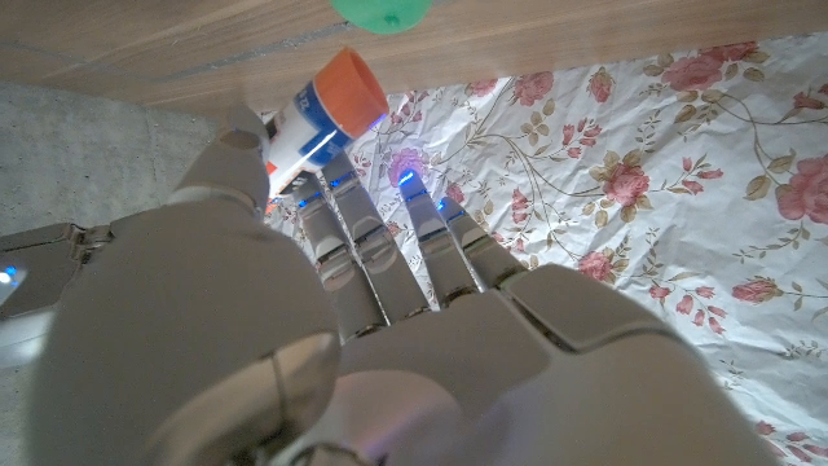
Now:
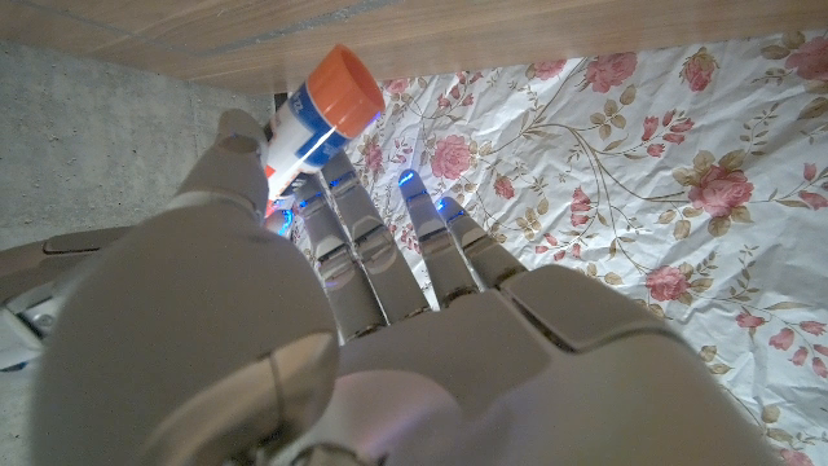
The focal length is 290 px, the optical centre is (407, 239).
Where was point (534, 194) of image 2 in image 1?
[481, 197]
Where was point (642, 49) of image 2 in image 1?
[556, 69]
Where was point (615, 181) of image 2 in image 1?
[545, 181]
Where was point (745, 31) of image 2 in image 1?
[629, 54]
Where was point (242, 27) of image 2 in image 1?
[197, 55]
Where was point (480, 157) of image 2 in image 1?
[432, 167]
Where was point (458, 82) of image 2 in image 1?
[408, 100]
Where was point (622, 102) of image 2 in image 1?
[545, 114]
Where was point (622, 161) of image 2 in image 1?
[549, 163]
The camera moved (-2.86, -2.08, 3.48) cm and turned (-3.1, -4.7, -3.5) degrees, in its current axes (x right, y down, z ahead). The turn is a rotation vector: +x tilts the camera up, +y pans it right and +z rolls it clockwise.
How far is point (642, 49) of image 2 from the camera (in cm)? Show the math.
Match in image 1: (556, 69)
Lens distortion: small, but non-square pixels can throw off triangulation
Depth by eye ≈ 39.5 cm
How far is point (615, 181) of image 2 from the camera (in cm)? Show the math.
Match in image 1: (545, 181)
Lens distortion: small
With the camera's turn undone = (545, 181) rotated by (3.1, 4.7, 3.5) degrees = (581, 171)
Disparity in x = 581 - 615 = -34 px
Pixels from centre = 581 - 407 = 174 px
Depth = (focal length * move right - pixels from centre * move ahead) / disparity = (290 * (-2.86) - 174 * 3.48) / (-34) = (-829.4 - 605.52) / (-34) = -1434.92 / (-34) = 42.2 cm
